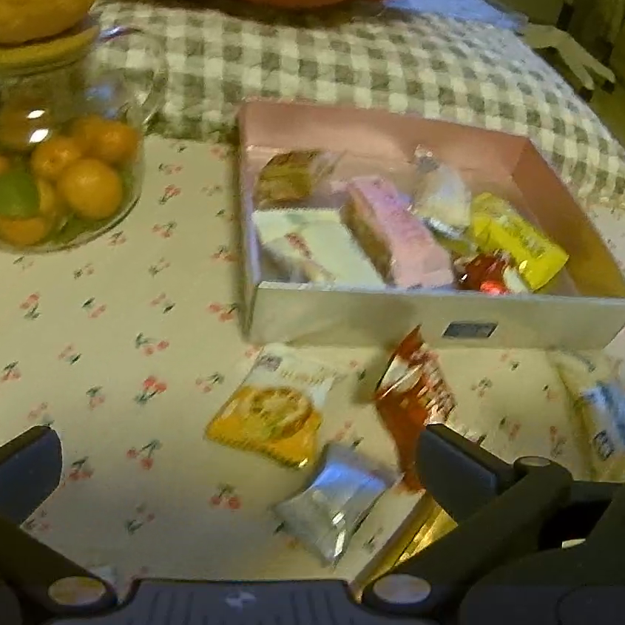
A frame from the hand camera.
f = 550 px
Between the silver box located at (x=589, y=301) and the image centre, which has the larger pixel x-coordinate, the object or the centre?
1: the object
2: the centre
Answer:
1
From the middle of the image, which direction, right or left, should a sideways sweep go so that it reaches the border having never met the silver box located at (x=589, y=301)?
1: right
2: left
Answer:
2
